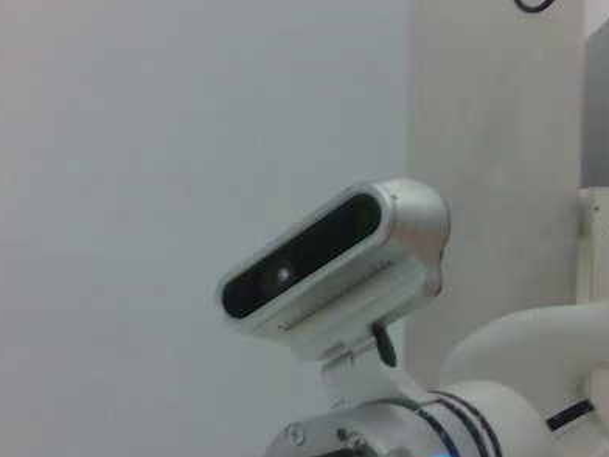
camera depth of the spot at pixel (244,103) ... 76.6 cm
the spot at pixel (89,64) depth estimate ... 76.2 cm
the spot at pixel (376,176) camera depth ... 77.3 cm
